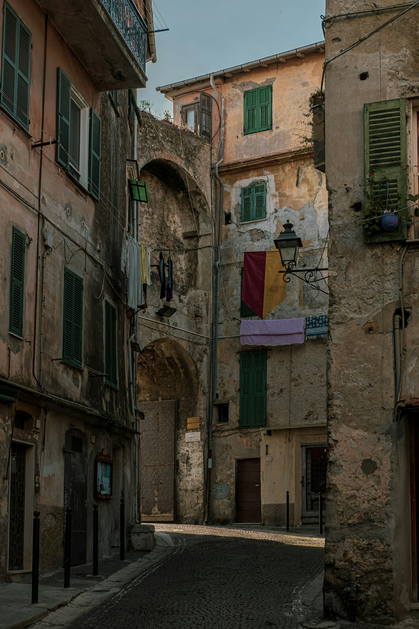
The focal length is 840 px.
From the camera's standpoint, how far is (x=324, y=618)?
27.1 ft

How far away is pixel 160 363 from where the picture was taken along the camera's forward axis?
2536cm

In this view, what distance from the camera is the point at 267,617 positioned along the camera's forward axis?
8.23m

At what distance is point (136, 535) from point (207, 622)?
6.78 metres

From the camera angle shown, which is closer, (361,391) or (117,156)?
(361,391)

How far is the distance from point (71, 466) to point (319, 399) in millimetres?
11170

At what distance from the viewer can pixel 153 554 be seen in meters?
13.9

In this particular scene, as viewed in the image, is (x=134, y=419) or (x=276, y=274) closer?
(x=134, y=419)

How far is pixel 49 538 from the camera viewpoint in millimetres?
12055

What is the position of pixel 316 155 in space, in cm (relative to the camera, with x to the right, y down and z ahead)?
(139, -206, 1092)

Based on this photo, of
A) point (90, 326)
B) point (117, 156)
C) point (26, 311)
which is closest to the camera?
point (26, 311)

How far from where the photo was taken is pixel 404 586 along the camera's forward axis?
321 inches

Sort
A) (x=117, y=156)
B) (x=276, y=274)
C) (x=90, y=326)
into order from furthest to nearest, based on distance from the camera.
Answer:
1. (x=276, y=274)
2. (x=117, y=156)
3. (x=90, y=326)

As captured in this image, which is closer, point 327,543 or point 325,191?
point 327,543

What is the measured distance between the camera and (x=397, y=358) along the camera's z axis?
28.2ft

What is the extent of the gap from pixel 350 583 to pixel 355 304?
9.28ft

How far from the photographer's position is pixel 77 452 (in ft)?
44.5

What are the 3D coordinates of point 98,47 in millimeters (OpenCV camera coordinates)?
(-1944, -4652, 14711)

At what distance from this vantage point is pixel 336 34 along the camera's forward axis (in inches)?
378

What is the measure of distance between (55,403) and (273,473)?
39.5 ft

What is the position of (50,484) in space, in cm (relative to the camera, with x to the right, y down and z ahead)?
(-231, 248, 1227)

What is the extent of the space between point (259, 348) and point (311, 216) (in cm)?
414

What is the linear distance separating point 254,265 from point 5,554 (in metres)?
14.9
